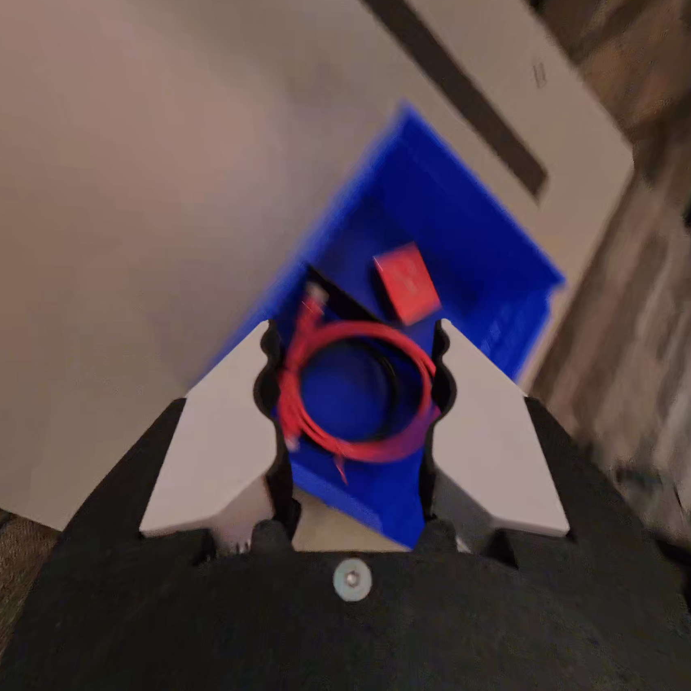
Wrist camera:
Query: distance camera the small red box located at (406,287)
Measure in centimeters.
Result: ~34.0 cm.
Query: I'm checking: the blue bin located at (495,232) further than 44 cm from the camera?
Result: Nope.
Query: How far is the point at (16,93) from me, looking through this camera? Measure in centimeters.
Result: ~26.6 cm.
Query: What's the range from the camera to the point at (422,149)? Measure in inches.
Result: ~10.9 in.
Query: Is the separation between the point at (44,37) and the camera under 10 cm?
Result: Nope.
